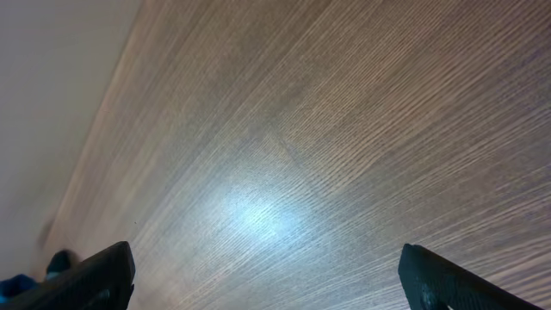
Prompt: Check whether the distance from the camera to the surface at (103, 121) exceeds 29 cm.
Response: yes

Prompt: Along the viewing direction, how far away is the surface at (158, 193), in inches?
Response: 17.3 in

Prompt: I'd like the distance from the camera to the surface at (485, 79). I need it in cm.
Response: 20.1 cm

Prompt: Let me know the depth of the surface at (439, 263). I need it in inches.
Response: 3.0 in

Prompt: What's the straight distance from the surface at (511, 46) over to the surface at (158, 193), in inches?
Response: 17.6 in

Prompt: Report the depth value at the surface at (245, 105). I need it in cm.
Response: 32.5 cm

